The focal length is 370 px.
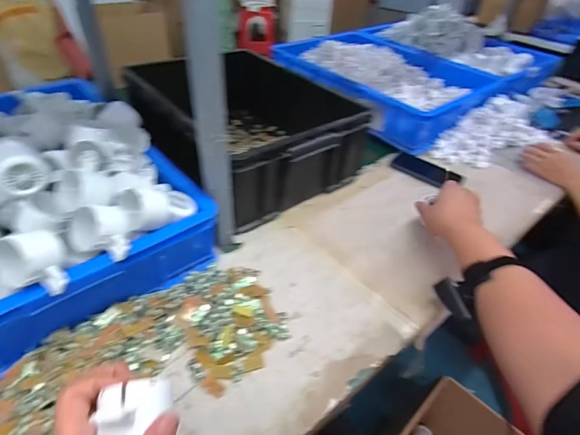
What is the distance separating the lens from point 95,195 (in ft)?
1.584

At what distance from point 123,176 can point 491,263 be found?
522 mm

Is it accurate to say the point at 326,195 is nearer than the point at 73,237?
No

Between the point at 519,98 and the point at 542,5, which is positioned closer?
the point at 519,98

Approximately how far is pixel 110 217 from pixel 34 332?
0.184m

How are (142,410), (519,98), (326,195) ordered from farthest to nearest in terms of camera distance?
(519,98)
(326,195)
(142,410)

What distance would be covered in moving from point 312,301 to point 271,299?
6.4 centimetres

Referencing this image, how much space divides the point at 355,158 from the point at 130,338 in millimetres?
563

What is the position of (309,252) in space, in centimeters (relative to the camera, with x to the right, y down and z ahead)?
(3.4, 6.2, 65.6)

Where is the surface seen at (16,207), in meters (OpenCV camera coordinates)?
(-0.343, -0.013, 0.462)

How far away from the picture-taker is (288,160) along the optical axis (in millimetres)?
643

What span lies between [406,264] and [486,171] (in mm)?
437

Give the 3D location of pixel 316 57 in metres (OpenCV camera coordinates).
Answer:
(0.082, -0.505, 1.164)

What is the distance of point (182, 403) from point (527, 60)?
1489 mm

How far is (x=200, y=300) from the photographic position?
551 mm

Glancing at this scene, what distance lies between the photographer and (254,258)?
63.3 centimetres

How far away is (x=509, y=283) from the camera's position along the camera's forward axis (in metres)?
0.481

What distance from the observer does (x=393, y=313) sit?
0.570m

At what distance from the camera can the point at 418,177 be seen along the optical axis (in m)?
0.868

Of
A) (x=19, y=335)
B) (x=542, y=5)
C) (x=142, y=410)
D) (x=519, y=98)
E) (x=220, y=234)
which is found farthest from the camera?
(x=542, y=5)

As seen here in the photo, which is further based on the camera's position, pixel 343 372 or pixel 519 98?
pixel 519 98

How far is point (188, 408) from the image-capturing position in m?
0.444

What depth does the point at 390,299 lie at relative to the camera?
59.4cm
